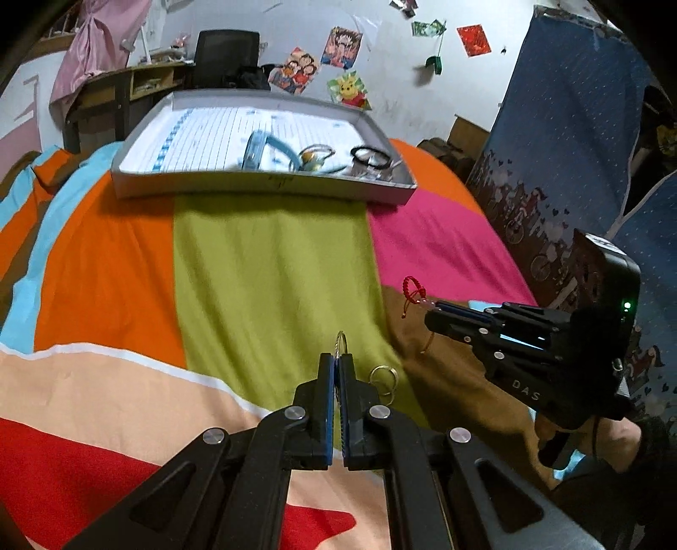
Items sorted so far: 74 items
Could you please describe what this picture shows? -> Two black grippers, one of them held by a person's hand, are over a brightly coloured cloth with small ring-shaped items on it and a shallow grey tray holding more items, in a room with pictures on the wall.
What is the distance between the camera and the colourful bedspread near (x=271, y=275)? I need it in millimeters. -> The colourful bedspread near (x=271, y=275) sits about 230mm away.
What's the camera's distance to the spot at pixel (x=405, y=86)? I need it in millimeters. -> The depth is 1603mm.
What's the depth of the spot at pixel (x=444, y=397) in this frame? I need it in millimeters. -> Depth: 225mm.
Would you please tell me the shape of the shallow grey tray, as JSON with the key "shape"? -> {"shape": "rectangular"}
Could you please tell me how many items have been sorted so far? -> So far, 74 items have been sorted.
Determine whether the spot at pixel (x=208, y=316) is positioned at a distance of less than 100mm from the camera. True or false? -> False
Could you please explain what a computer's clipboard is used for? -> A clipboard temporarily holds copied or cut data so that it can be pasted elsewhere.
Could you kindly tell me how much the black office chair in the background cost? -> I'm sorry, but the photo can't tell me what the chair cost.
